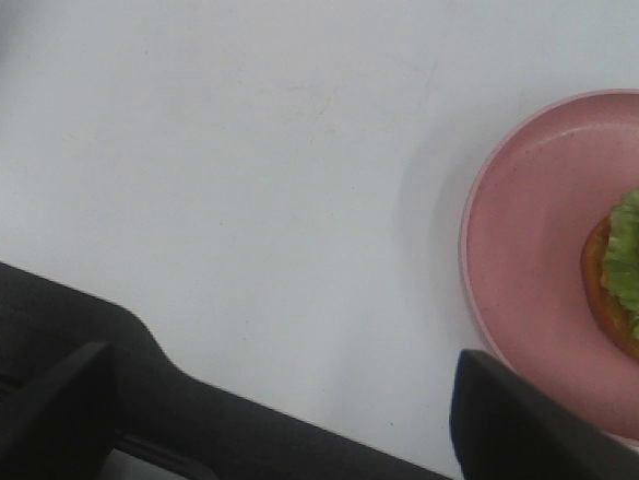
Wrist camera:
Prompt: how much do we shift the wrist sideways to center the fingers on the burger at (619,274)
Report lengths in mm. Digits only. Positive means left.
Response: -173

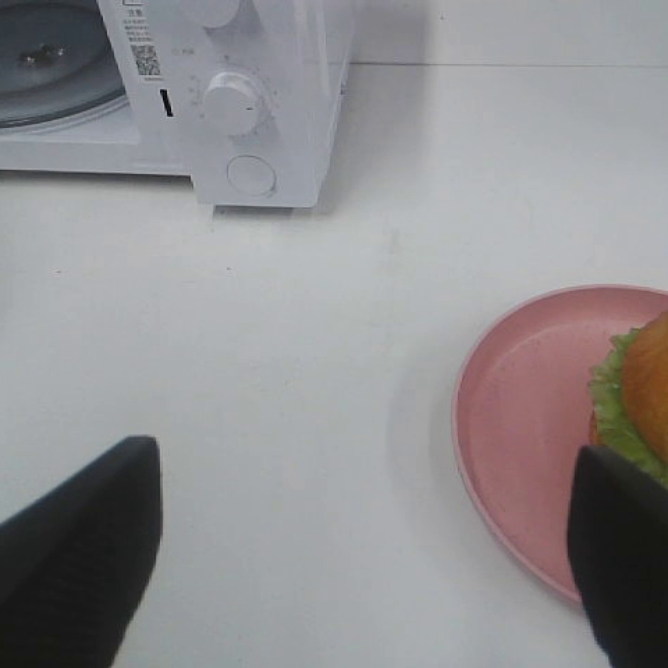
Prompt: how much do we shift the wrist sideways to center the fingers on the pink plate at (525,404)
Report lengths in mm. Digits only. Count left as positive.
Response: -92

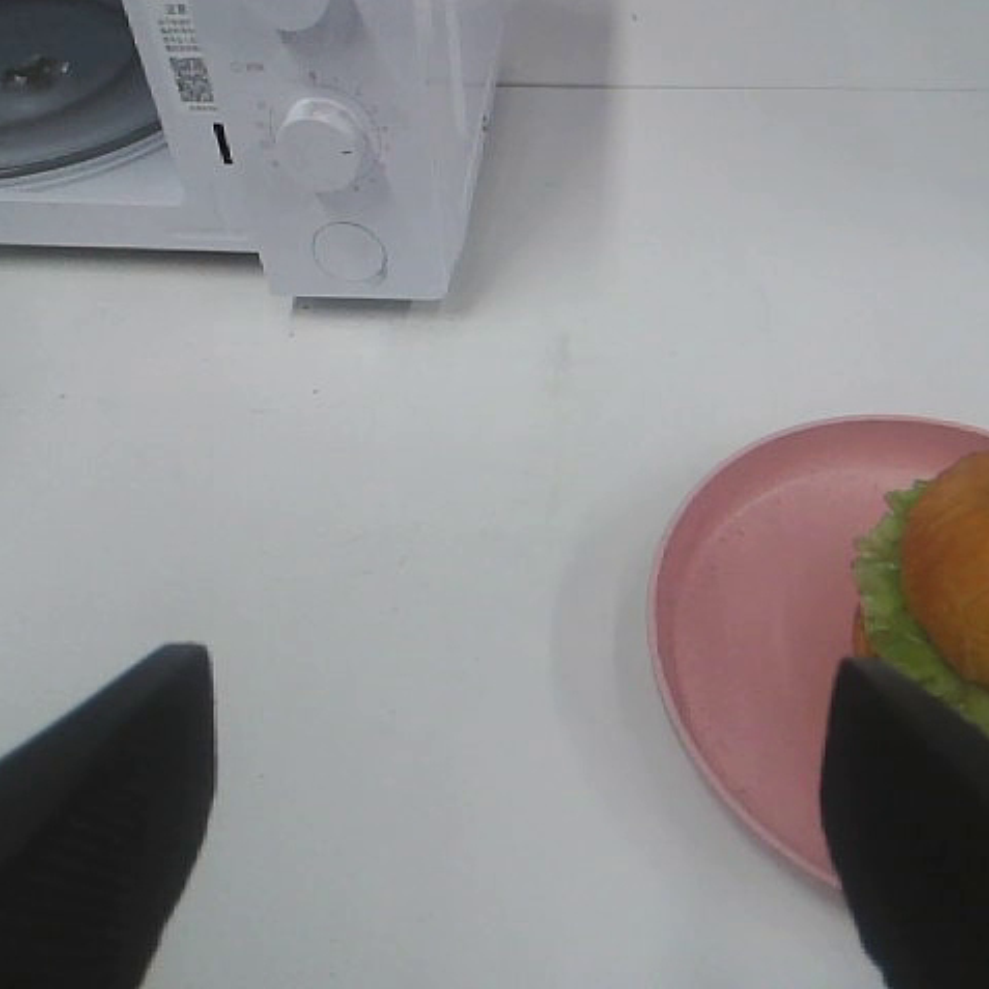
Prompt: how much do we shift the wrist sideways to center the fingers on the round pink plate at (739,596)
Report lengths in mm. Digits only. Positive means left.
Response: -85

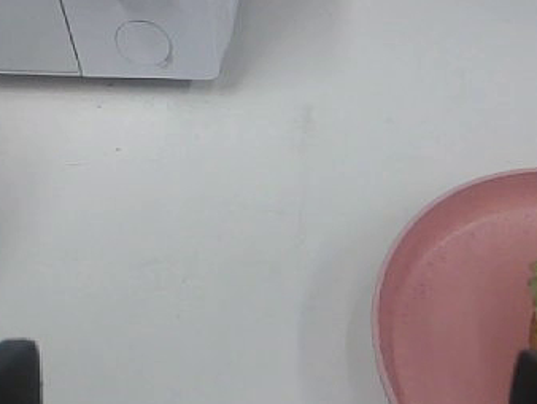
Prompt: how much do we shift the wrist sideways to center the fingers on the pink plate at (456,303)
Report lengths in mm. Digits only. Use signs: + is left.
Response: -92

